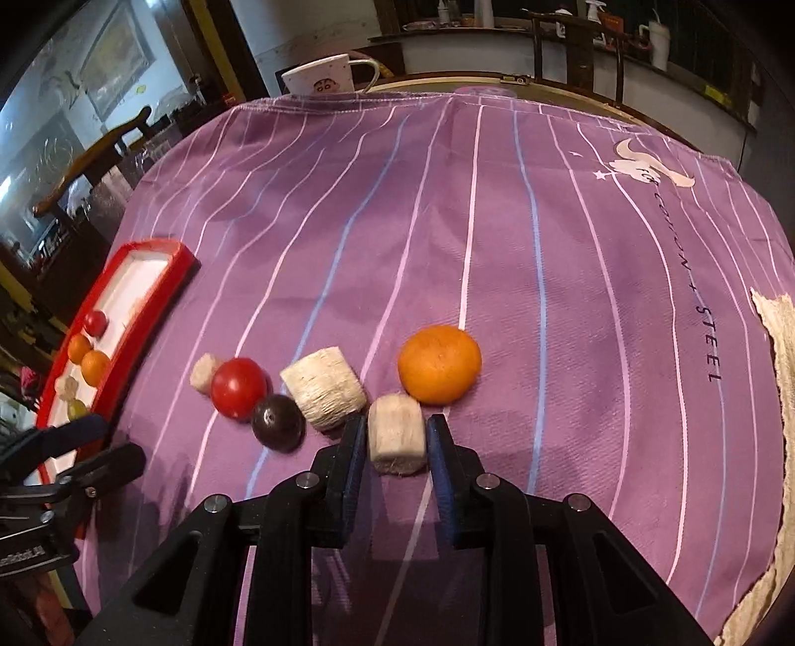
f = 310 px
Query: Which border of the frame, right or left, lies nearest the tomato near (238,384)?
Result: left
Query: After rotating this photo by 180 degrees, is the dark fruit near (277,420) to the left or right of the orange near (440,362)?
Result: right
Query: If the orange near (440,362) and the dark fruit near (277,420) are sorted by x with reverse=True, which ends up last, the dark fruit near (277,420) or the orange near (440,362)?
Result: the dark fruit
